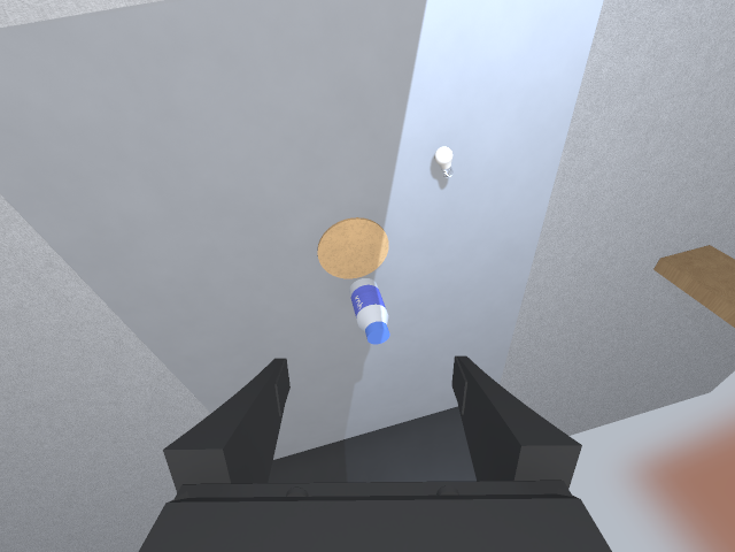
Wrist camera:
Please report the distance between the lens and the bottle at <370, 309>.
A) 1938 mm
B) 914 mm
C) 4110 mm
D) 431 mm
D
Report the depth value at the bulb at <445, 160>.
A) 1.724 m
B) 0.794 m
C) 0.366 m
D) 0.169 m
C
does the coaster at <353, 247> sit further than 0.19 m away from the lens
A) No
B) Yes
B
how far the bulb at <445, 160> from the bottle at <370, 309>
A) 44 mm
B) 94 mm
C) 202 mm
C
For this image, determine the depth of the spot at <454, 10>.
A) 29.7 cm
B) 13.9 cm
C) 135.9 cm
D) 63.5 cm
A
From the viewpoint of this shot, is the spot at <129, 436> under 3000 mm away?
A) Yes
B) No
A
